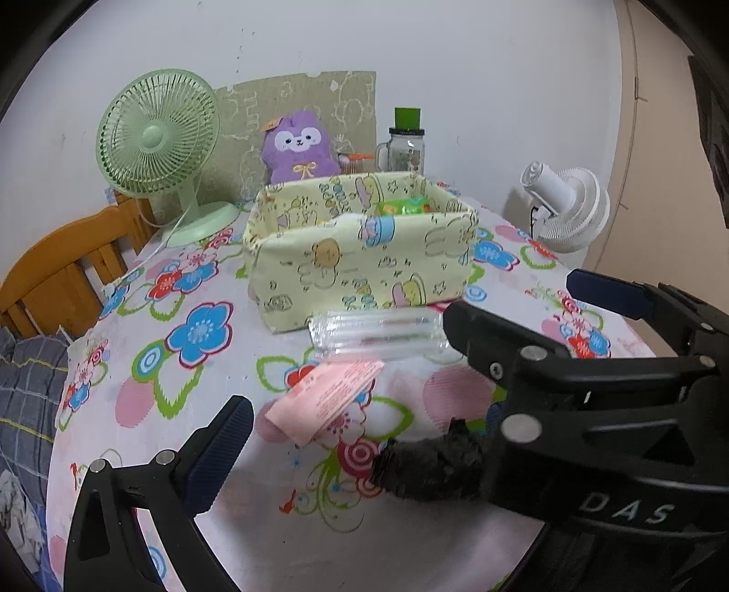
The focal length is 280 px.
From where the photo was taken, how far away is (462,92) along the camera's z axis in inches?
20.35

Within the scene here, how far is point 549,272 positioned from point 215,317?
0.423m

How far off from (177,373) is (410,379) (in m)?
0.211

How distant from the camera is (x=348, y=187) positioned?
0.313 m

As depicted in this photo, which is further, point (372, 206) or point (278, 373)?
point (372, 206)

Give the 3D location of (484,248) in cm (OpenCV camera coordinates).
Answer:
(16.6, -9.9, 36.6)

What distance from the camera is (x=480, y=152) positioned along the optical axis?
645 mm

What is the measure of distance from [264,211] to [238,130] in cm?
39.4

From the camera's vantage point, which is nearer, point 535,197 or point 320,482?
point 320,482

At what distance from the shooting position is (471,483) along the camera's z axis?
0.125m

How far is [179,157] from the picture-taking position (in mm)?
298

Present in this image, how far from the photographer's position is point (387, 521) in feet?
0.443

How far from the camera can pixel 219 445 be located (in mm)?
78

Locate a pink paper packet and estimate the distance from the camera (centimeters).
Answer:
(326, 399), 19.1 centimeters

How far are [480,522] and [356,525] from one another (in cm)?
7.6

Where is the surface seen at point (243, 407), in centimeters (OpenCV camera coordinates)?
(-4.9, 3.5, 10.0)

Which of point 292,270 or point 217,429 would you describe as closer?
point 217,429

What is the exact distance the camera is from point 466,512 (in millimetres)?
135
